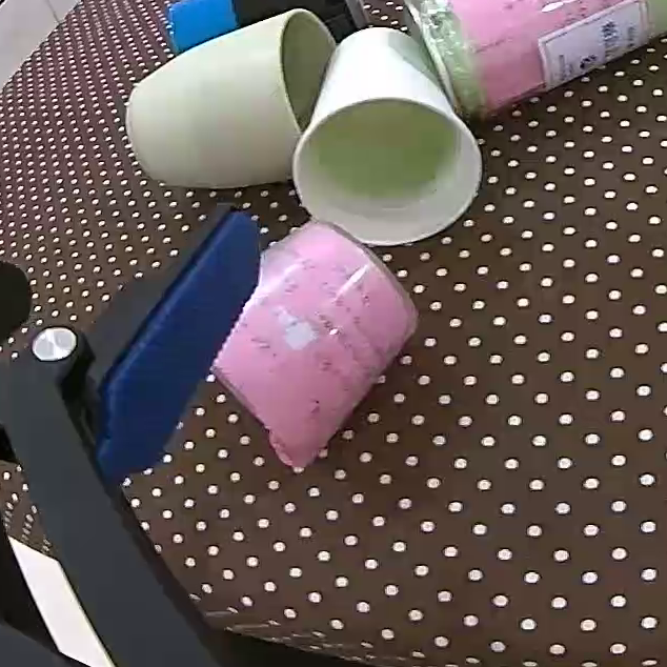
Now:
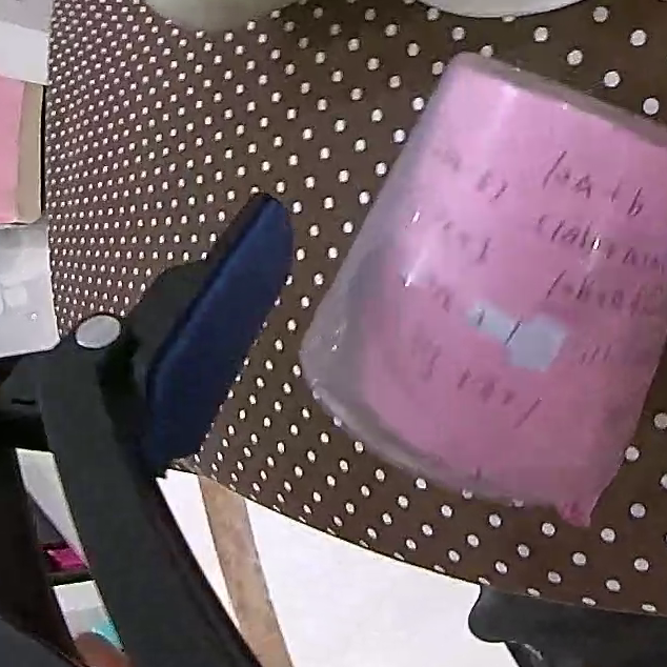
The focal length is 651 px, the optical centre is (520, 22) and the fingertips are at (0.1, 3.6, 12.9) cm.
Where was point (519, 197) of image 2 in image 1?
[319, 272]
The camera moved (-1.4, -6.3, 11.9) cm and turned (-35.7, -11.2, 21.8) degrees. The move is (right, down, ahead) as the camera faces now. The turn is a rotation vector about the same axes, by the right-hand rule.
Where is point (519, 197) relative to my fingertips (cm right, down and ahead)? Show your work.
In image 1: (319, 272)
Lens distortion: too large to triangulate
Depth by eye ≈ 9.7 cm
Right of the camera = (x - centre x) × depth / focal length = (519 - 520) × 9.7 / 651 = 0.0 cm
Down from the camera = (y - centre y) × depth / focal length = (197 - 22) × 9.7 / 651 = 2.6 cm
Offset = (right, down, depth) - fingertips = (0.0, 2.6, 9.7) - (0.1, 3.6, 12.9) = (-0.1, -1.0, -3.2) cm
Between the fingers? maybe
